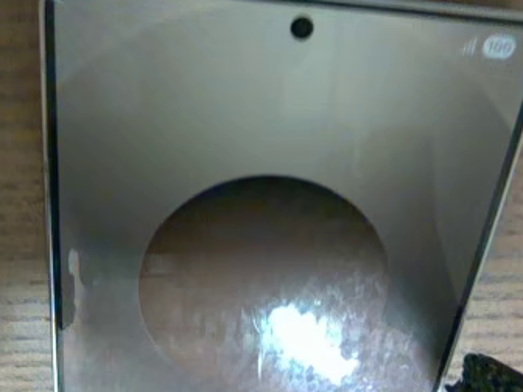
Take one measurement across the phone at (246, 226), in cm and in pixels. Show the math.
Real size ~ 7.8 cm
Edge pixels: (49, 226), (492, 226)
Size in pixels = 492 - 49 = 443 px
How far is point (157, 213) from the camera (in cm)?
8.6
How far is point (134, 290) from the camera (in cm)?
9.1
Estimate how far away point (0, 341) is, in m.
0.103
